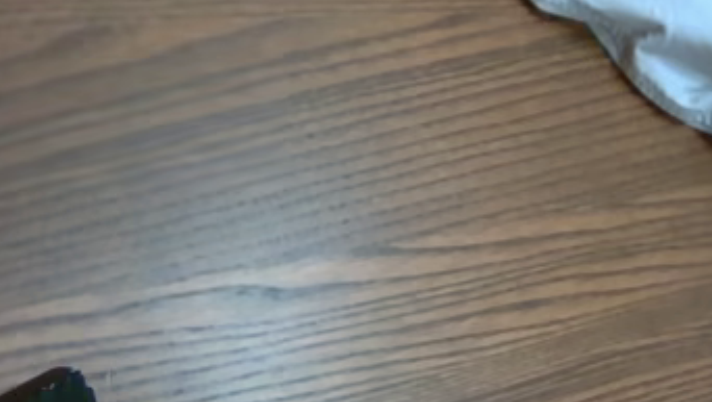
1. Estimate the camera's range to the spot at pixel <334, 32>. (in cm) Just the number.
33.8
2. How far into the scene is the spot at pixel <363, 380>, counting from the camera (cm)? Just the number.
28.5
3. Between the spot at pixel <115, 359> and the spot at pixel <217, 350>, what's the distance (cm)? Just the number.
3.7
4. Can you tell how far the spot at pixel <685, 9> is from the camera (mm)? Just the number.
362
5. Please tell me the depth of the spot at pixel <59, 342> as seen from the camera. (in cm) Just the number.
26.1
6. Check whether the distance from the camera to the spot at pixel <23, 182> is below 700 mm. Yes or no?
yes
